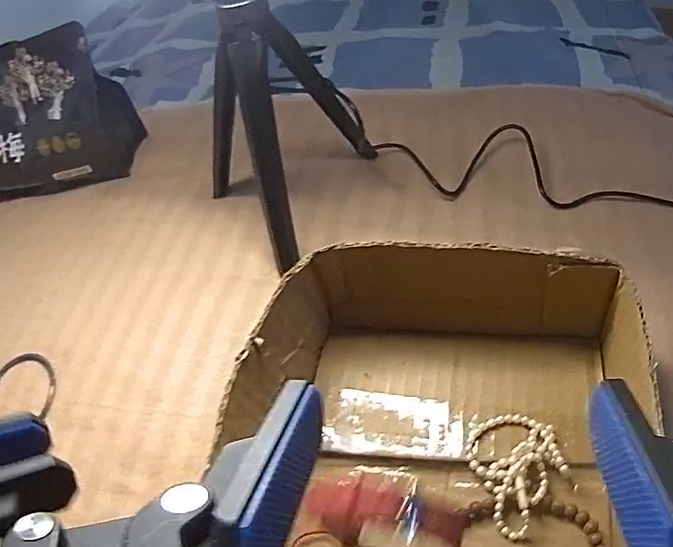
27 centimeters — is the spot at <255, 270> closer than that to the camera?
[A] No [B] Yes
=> [A]
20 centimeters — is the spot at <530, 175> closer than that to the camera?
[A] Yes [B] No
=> [B]
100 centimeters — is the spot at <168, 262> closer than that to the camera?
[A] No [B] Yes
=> [B]
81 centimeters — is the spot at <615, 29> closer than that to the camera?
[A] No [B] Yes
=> [B]
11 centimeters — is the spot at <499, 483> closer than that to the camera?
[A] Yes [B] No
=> [B]
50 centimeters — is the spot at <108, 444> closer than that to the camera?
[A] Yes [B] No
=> [A]
